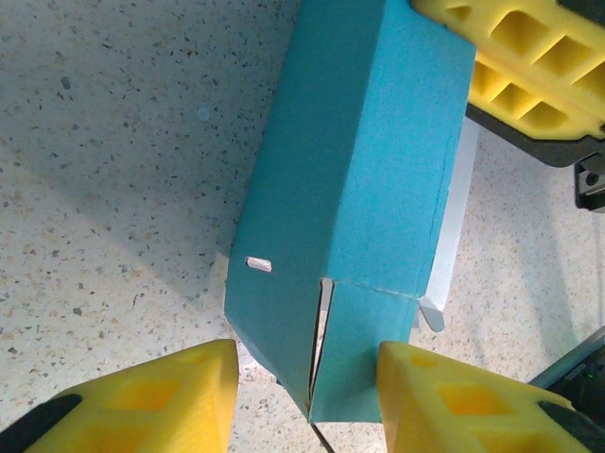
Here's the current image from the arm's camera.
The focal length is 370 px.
the surface at (273, 393)/the surface at (309, 410) farther from lens: The surface at (273, 393)
the surface at (515, 57) distance to camera: 9 cm
larger camera distance the surface at (519, 181) or the surface at (150, 372): The surface at (519, 181)
closest between the surface at (412, 398) and the surface at (51, 172): The surface at (412, 398)
